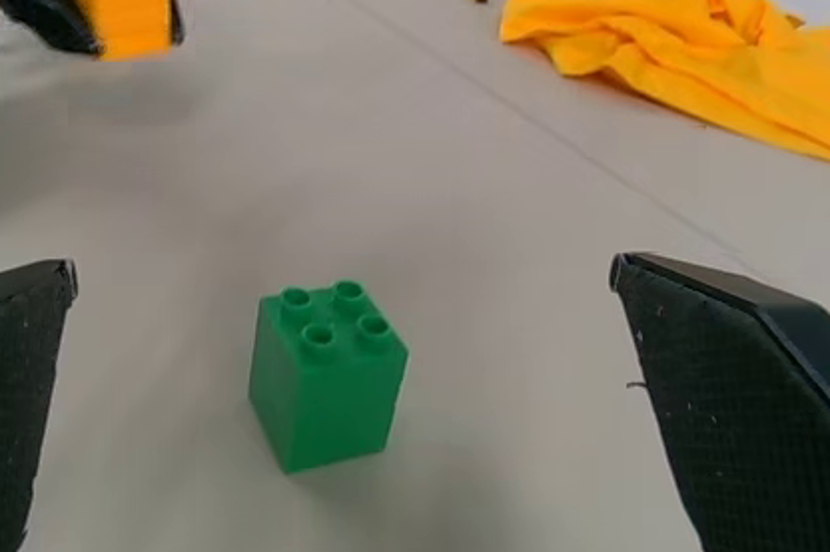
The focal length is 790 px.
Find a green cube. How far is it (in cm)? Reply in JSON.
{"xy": [330, 359], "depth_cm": 20.8}
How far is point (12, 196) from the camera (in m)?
0.315
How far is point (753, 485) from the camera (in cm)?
7.4
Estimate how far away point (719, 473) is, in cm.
7.9
